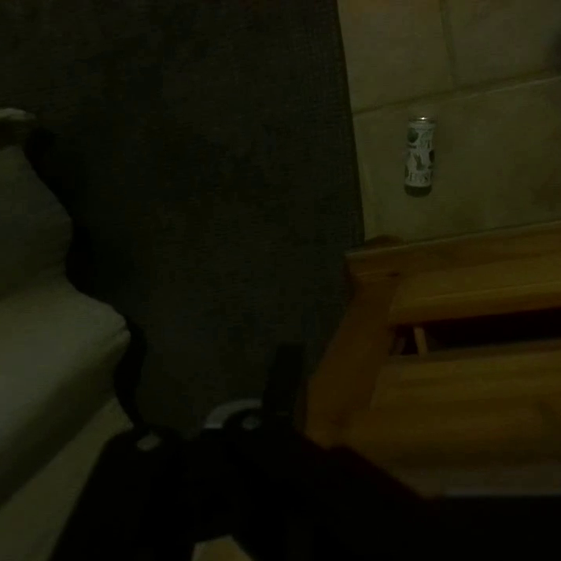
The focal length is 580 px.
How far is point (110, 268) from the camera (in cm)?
98.8
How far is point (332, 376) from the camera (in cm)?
56.0
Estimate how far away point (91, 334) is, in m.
0.91
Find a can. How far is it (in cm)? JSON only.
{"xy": [420, 156], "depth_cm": 77.7}
